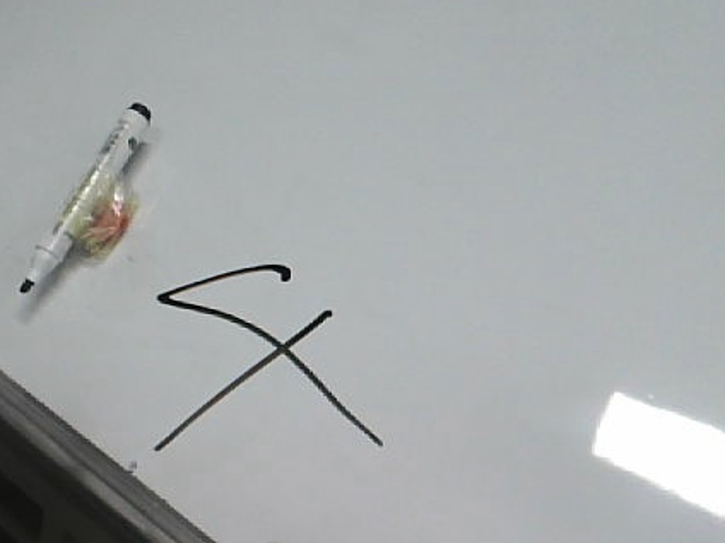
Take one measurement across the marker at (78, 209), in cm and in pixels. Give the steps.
Actual size ≈ 12.9 cm
Opposite edges: (24, 292), (145, 108)
Size in pixels = √((145 − 24)² + (292 − 108)²) = 220 px
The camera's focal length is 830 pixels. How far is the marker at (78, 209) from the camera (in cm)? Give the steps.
Depth = focal length × actual size / size in pixels = 830 × 12.9 / 220 = 48.7 cm
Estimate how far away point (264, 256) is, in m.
0.431
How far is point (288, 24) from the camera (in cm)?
50.9
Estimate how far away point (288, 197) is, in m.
0.446
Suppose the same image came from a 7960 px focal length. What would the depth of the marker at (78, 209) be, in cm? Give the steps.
Depth = focal length × actual size / size in pixels = 7960 × 12.9 / 220 = 466.7 cm
